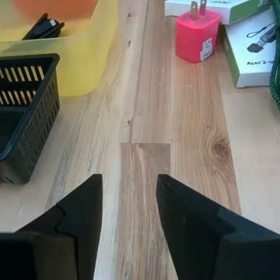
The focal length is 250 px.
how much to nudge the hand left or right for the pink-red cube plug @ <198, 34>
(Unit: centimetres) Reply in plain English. Something like 7.3 centimeters to the right.
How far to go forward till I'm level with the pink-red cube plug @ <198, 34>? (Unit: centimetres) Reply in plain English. Around 15.8 centimeters forward.
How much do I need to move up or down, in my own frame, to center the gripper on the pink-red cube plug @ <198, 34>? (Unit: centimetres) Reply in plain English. Roughly 7.0 centimeters up.
